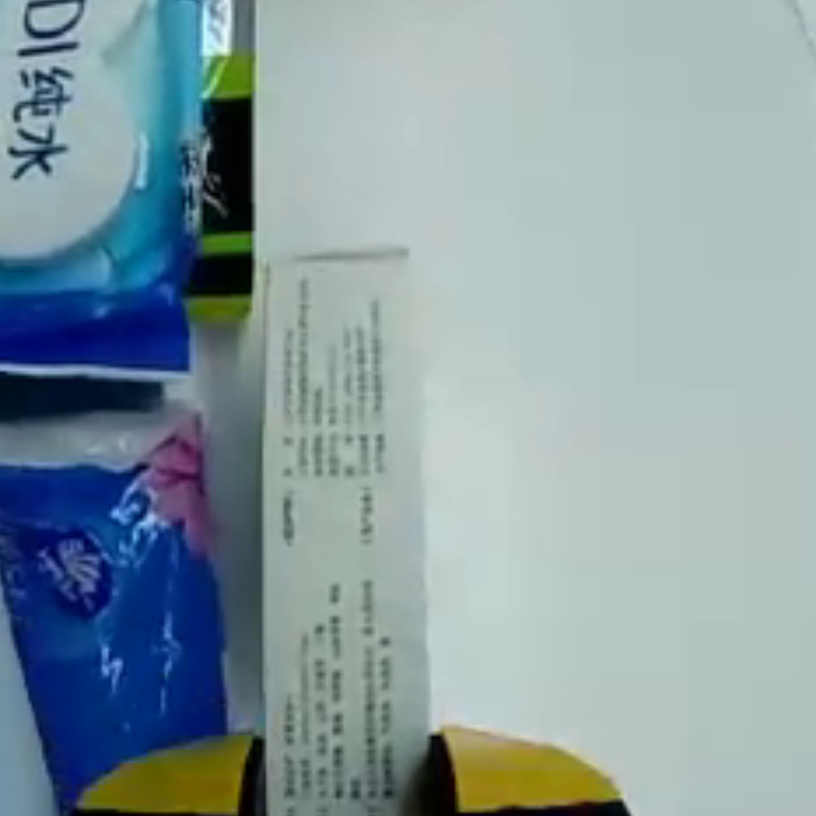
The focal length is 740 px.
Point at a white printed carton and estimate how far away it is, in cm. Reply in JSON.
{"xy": [344, 565], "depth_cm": 11.9}
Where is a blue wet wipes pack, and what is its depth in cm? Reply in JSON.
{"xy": [12, 113], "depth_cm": 16.3}
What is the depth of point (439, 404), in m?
0.20
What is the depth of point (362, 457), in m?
0.12
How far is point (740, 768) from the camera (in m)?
0.19
